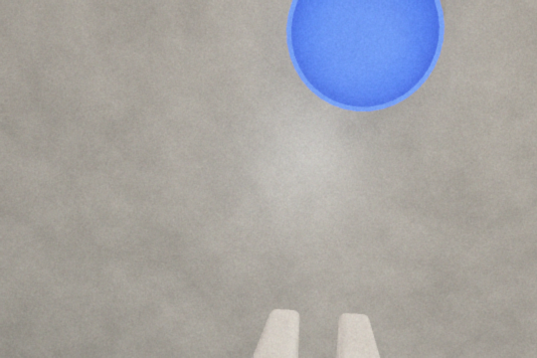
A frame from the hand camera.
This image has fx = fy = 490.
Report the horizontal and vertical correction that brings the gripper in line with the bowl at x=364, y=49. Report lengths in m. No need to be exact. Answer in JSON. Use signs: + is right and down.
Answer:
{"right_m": 0.02, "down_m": -0.07}
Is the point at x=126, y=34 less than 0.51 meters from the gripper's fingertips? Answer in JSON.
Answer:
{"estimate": true}
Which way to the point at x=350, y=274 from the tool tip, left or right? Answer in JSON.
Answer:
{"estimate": "right"}
